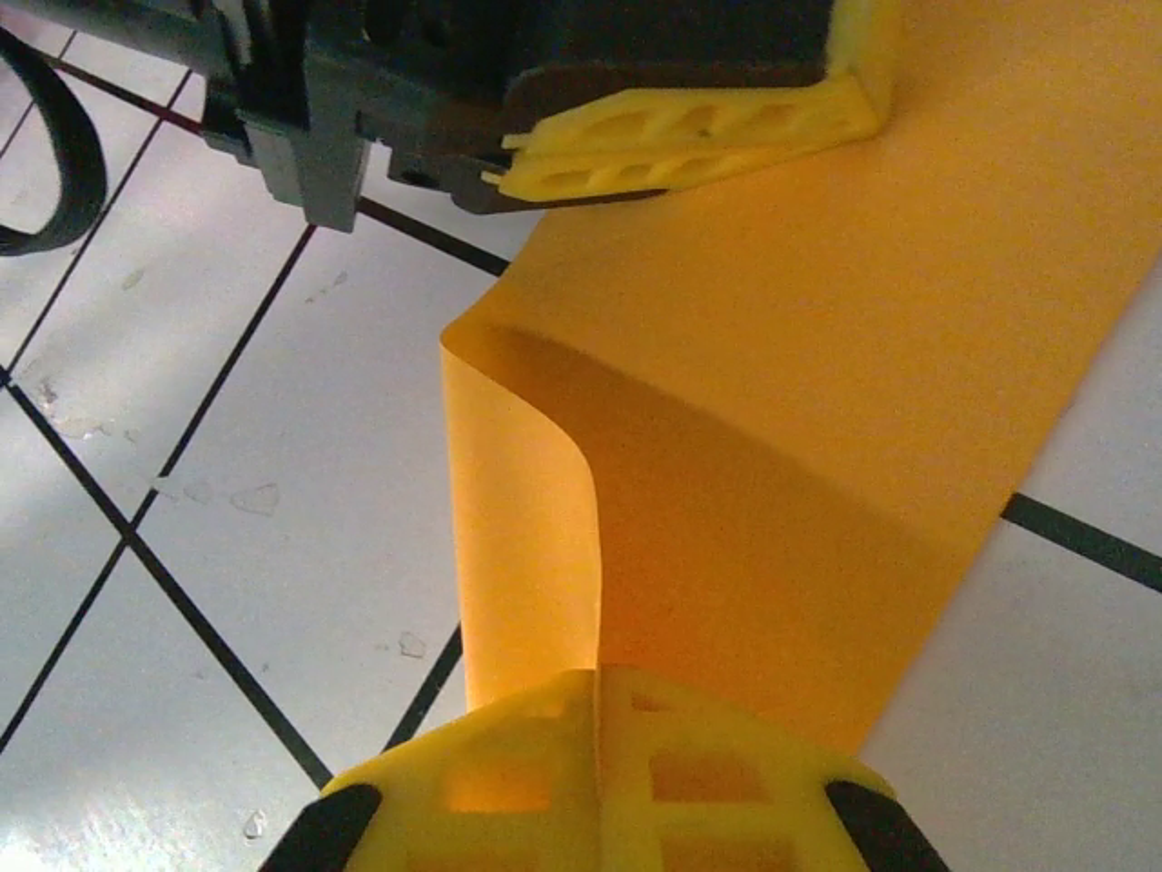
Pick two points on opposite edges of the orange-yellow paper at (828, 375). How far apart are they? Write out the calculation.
True span: about 10.3 cm
Endpoints: (445, 375), (1081, 375)
Apparent span = 1081 - 445 = 636 px
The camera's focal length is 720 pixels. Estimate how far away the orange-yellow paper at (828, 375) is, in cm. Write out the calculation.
Distance = focal length * true span / apparent span = 720 * 10.3 / 636 = 11.7 cm
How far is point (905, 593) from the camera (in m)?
0.097
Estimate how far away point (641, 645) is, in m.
0.111
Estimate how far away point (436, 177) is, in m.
0.110
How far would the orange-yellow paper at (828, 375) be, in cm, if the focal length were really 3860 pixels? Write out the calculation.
Distance = focal length * true span / apparent span = 3860 * 10.3 / 636 = 62.5 cm
